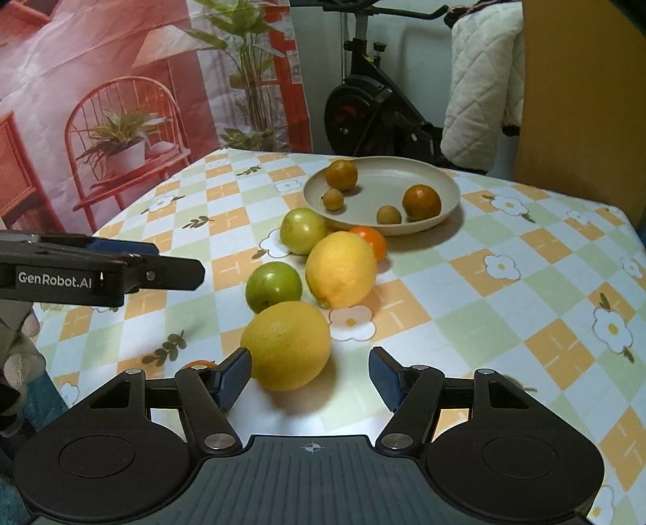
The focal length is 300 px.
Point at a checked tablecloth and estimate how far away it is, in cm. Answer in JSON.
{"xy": [504, 290], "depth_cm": 23.5}
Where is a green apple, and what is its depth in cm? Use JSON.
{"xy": [273, 286], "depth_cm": 22.9}
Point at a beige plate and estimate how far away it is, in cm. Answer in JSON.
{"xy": [404, 177], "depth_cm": 40.0}
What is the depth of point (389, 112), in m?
1.056
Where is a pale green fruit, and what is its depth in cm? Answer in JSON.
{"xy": [303, 231], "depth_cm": 28.5}
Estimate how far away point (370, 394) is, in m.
0.192
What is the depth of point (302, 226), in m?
0.285
